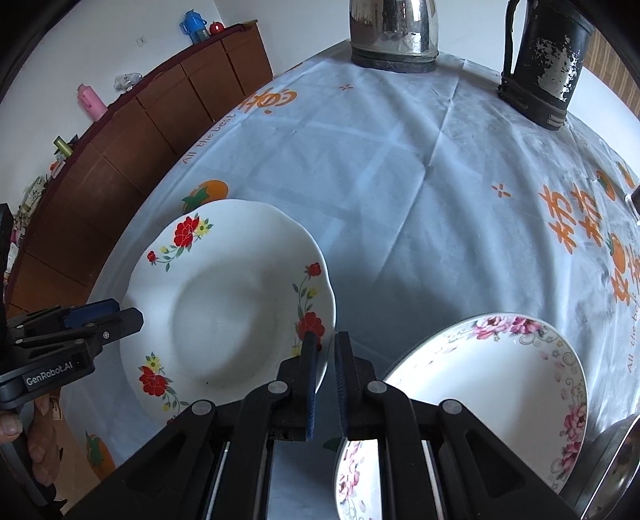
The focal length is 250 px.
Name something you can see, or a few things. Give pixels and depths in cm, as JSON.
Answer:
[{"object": "tablecloth", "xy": [399, 180], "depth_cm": 19.8}, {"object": "pink-flowered plate", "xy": [479, 399], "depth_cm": 12.1}]

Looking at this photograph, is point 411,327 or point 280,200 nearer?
point 411,327

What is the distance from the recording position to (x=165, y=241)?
0.575 ft

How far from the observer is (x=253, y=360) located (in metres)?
0.156

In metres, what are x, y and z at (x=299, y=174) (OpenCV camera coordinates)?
(-0.022, -0.094, 0.216)

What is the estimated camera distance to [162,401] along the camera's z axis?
133 mm

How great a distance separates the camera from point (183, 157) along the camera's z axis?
0.266 meters

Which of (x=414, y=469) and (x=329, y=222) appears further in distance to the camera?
(x=329, y=222)

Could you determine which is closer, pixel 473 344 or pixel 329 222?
pixel 473 344

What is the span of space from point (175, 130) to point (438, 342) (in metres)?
1.997

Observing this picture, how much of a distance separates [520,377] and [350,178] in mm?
208

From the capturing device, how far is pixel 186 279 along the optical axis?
18.4 cm

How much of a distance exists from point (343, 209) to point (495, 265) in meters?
0.132

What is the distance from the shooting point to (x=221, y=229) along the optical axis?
18.0 centimetres

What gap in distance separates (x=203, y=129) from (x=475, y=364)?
2.152 m

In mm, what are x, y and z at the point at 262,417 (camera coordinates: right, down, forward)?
(-18, 42, 62)

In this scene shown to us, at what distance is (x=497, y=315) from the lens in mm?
108

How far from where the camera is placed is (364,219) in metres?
0.188
